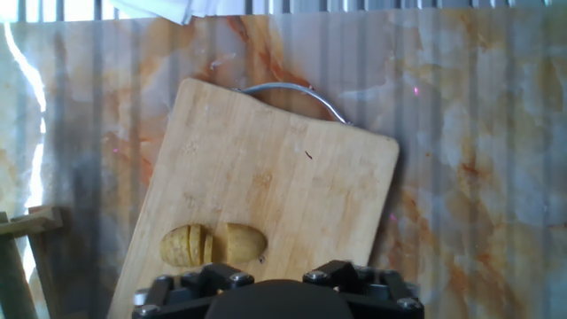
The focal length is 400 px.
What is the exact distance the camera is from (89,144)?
42.0cm

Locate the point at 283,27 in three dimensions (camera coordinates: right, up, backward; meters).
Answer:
(-0.002, 0.136, -0.425)

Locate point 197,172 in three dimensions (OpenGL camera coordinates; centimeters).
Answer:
(-9.0, -1.7, -40.4)

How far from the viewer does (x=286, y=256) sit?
0.404 m

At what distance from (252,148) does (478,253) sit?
0.263 m

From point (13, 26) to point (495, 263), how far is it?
1.854 feet

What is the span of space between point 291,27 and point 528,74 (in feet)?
0.843

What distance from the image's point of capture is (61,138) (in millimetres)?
419

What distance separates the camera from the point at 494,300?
424 mm

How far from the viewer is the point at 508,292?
0.424m

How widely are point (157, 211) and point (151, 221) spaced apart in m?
0.012

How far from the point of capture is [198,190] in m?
0.404

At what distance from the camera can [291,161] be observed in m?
0.405

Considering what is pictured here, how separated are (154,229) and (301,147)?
0.556 feet

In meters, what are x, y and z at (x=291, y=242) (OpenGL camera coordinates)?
(0.005, -0.087, -0.404)

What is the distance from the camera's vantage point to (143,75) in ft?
1.383

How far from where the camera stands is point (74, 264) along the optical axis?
418mm

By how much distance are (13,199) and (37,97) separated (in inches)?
4.28
